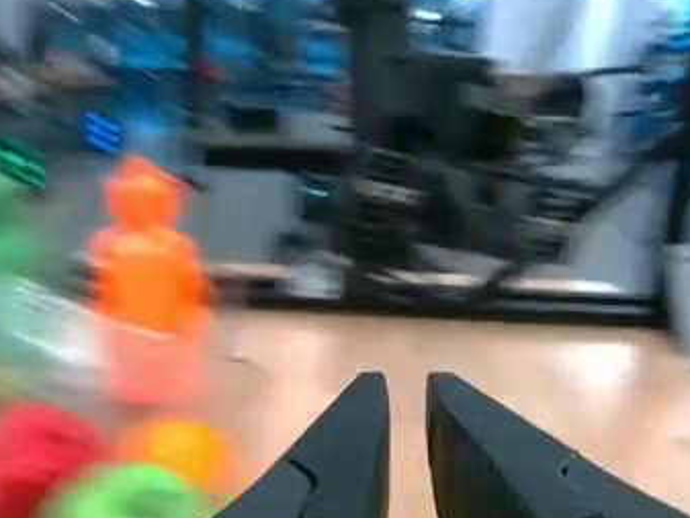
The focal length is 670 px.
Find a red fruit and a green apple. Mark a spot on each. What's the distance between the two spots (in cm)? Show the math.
Red fruit: pixel (33, 449), depth ≈ 33.0 cm
Green apple: pixel (132, 500), depth ≈ 30.6 cm
Offset in the image plane ≈ 6.0 cm
Depth offset = 33.0 − 30.6 = 2.4 cm
Total distance = √(offset in the image plane² + depth offset²) = √(6.0² + 2.4²) = 6.5 cm
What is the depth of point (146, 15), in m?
4.864
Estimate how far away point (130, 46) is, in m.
4.886
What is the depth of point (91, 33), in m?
4.793
